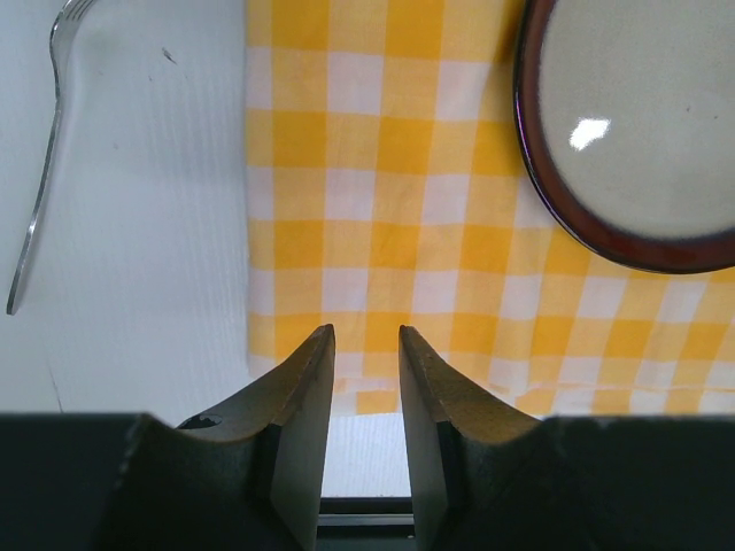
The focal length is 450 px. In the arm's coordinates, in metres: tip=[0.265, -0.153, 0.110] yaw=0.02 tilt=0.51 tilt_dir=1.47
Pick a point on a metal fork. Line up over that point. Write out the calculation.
Metal fork: at (67, 22)
Where the gripper would land: (354, 251)
Offset right in the image ≈ -0.122 m
Offset up in the image ≈ 0.104 m
Image right, in the arm's axes = (cos(yaw), sin(yaw)) = (cos(0.02), sin(0.02)) = (1.000, 0.020)
Image up, in the arm's axes = (-sin(yaw), cos(yaw)) = (-0.020, 1.000)
Move = offset right × image right + offset up × image up = -0.122 × (1.000, 0.020) + 0.104 × (-0.020, 1.000) = (-0.124, 0.102) m
New position = tip + move = (0.265, -0.153) + (-0.124, 0.102) = (0.141, -0.051) m
Length of the move = √((-0.124)² + 0.102²) = 0.161 m
Already lined up (within 0.02 m)? 0.161 ≥ 0.02, so no
